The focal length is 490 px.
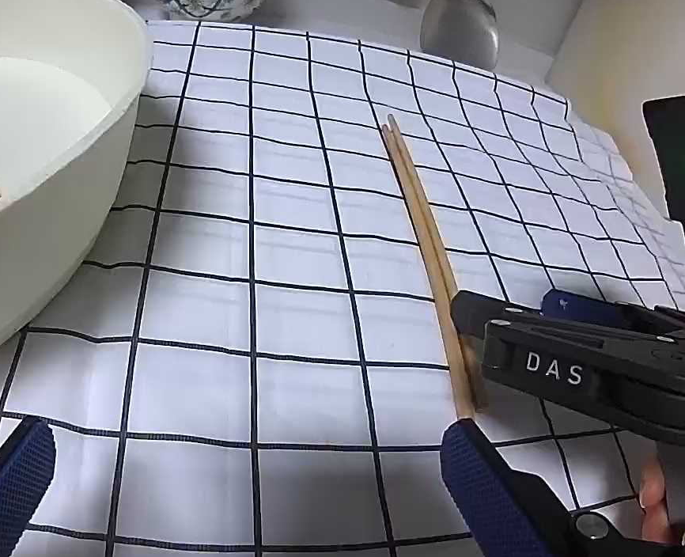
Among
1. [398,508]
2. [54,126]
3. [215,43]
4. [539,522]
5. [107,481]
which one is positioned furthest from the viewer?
[215,43]

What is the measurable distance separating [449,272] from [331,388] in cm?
10.1

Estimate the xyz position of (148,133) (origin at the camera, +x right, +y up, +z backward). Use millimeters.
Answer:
(-112, 87, -261)

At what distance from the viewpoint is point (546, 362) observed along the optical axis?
143mm

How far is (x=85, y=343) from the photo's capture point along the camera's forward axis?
6.44 inches

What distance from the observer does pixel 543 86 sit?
22.98 inches

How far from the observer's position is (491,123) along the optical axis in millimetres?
410

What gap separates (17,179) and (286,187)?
0.468 feet

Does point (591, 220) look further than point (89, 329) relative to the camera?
Yes

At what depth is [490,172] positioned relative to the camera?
0.35 meters

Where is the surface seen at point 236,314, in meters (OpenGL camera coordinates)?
(-0.044, -0.015, -0.198)

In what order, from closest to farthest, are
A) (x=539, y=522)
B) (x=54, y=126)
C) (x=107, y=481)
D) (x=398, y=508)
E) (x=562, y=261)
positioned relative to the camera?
(x=539, y=522) < (x=107, y=481) < (x=398, y=508) < (x=54, y=126) < (x=562, y=261)

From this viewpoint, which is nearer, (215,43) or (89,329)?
(89,329)

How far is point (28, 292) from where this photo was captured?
0.448 ft

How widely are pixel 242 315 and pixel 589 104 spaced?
0.53 m

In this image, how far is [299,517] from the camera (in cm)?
14.8

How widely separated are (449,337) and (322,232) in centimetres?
8.4

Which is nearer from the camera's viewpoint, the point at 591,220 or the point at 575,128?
the point at 591,220

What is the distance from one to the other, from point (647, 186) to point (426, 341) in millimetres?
400

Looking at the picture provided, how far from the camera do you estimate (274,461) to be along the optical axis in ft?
0.53

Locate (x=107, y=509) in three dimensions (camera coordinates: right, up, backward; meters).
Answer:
(-0.071, -0.074, -0.127)

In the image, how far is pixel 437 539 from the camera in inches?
6.13

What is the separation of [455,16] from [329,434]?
0.42 m
